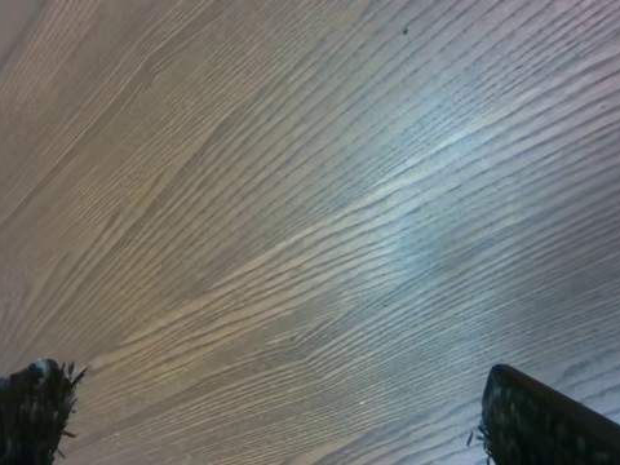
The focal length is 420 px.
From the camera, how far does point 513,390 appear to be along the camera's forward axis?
88 mm

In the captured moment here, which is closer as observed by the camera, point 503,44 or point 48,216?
point 503,44

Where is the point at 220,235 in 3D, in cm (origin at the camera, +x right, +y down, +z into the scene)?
(-8.1, 0.3, 37.3)

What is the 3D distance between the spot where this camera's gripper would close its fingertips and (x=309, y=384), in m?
0.269

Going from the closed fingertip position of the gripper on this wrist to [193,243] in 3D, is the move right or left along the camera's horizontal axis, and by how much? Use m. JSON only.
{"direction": "left", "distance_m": 0.103}

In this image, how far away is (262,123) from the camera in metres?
0.350

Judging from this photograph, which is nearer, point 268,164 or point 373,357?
point 373,357

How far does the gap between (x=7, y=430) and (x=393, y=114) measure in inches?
11.42

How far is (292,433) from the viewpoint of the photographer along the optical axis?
14.05 inches

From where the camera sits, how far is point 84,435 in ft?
1.522

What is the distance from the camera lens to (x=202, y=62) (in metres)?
0.370

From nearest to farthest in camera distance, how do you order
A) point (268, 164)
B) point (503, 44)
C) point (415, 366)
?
point (503, 44) → point (415, 366) → point (268, 164)

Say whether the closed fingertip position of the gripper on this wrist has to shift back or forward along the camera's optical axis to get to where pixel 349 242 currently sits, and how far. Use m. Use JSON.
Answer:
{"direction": "forward", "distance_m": 0.232}

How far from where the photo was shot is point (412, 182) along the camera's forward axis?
0.306m

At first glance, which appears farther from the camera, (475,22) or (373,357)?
(373,357)

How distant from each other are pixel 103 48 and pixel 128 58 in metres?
0.038

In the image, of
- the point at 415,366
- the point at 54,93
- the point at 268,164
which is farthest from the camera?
the point at 54,93

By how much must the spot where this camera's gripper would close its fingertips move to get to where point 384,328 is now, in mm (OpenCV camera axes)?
(62, 38, 226)

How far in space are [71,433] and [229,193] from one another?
0.359m

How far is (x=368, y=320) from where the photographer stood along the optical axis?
325 millimetres

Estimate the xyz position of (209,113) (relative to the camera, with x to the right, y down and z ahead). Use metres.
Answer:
(-0.090, -0.107, 0.369)

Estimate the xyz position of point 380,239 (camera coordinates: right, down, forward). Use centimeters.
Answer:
(5.2, 0.5, 31.7)

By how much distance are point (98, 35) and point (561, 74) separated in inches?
16.40

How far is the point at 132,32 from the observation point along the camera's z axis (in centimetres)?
40.0

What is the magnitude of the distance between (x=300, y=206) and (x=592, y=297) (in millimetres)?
205

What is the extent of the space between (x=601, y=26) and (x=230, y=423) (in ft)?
1.331

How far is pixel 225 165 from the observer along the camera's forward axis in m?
0.367
